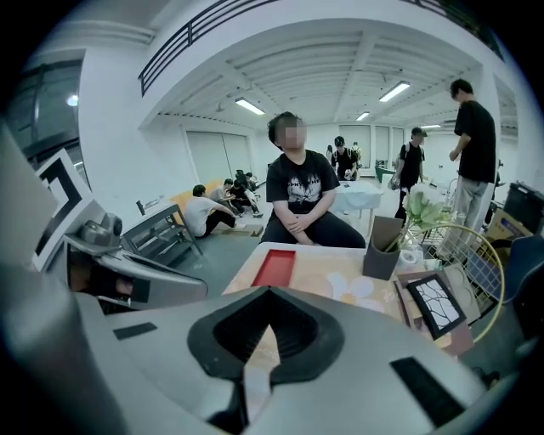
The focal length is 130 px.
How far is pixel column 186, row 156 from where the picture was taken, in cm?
252.0 centimeters.
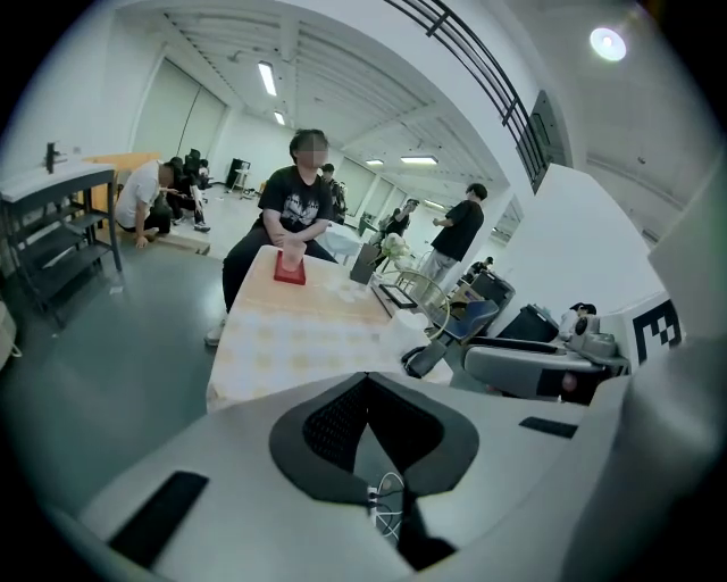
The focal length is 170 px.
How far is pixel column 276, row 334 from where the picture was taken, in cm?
34.4 centimeters.
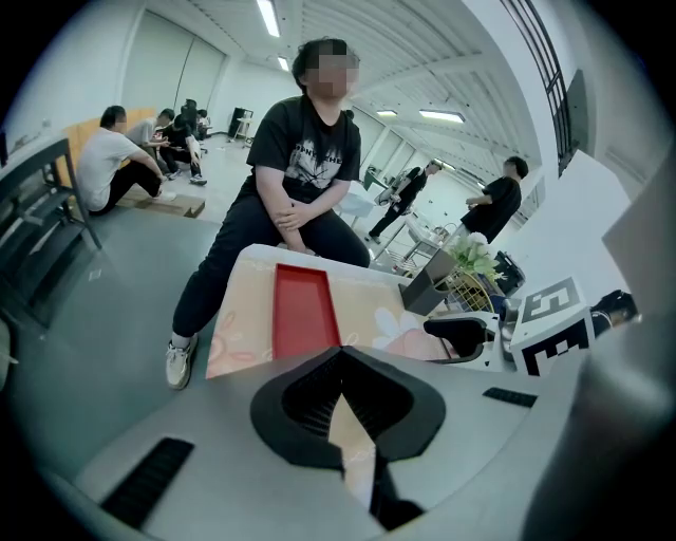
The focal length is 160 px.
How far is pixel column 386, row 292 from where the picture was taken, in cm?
40.0 centimeters.
